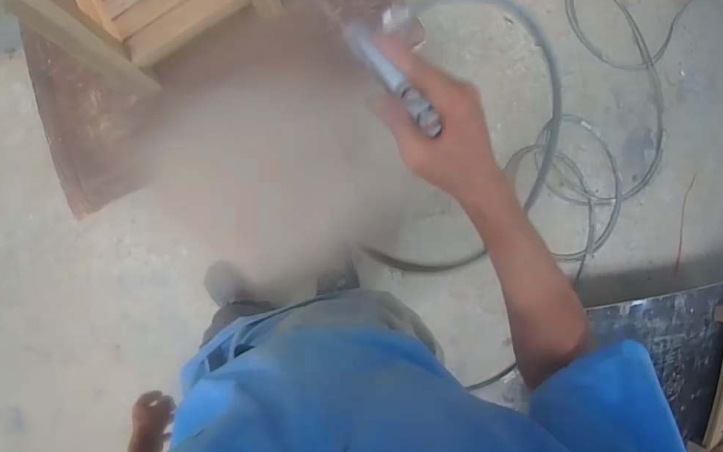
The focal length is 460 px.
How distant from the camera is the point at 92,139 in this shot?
0.717 meters

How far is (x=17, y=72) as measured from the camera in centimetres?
124.8

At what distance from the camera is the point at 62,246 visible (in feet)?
4.433

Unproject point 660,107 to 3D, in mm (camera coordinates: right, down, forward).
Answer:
(1188, -373, 1437)

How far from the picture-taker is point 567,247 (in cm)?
138.8

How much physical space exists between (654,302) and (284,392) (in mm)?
1229

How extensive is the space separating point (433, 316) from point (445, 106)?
112.3 cm

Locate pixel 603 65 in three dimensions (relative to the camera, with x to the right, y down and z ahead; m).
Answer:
(0.925, -0.524, 1.430)

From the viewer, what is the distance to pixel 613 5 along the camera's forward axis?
1.468 metres

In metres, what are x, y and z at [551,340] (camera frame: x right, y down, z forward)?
(0.168, 0.101, 0.360)

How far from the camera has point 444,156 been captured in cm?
34.1

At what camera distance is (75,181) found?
717mm

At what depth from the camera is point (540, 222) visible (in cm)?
142.3

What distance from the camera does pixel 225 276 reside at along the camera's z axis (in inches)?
53.34
